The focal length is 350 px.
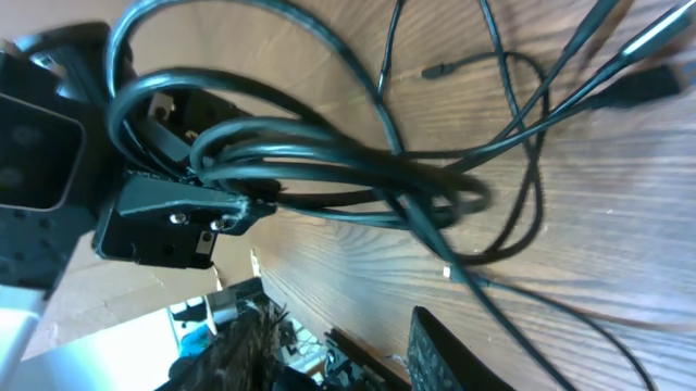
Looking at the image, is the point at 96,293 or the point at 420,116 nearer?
the point at 420,116

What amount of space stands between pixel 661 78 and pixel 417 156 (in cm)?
18.4

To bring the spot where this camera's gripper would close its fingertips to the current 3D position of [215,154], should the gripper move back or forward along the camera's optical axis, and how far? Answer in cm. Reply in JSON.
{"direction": "forward", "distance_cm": 2.4}

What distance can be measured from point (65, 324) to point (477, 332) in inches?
35.52

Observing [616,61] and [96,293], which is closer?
[616,61]

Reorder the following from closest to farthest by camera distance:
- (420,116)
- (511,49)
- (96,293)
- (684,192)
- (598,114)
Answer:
(684,192) → (598,114) → (511,49) → (420,116) → (96,293)

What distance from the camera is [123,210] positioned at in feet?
0.51

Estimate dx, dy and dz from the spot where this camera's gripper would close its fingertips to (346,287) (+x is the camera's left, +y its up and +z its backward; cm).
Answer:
(-0.2, -10.3, -42.7)

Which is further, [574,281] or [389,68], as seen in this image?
[389,68]

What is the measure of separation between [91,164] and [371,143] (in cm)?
27.4

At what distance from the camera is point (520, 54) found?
9.01 inches

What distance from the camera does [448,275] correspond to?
33.2 centimetres

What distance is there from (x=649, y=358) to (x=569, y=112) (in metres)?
0.15

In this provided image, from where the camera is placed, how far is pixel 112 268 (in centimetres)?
82.8

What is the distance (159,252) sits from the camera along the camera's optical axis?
0.601 ft

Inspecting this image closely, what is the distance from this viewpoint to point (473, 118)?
270mm

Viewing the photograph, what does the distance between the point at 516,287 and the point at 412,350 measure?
0.22 meters

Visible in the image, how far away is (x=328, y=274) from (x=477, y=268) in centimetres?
30.2

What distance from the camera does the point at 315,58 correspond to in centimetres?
44.2

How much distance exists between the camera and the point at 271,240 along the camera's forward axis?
0.78 m

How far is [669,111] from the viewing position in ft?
0.57

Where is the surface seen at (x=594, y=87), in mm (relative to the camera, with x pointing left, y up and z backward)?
(-140, 60, -197)

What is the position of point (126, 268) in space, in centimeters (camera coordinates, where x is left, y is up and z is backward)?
(52.4, -18.0, -84.1)

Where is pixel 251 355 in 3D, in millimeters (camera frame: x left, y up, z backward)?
(19, -32, -70)

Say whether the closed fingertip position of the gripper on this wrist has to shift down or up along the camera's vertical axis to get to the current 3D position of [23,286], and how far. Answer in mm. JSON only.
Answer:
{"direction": "down", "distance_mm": 22}

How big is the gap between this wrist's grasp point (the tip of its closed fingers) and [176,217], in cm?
11.3

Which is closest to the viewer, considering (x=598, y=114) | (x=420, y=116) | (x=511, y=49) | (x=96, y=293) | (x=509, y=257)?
(x=598, y=114)
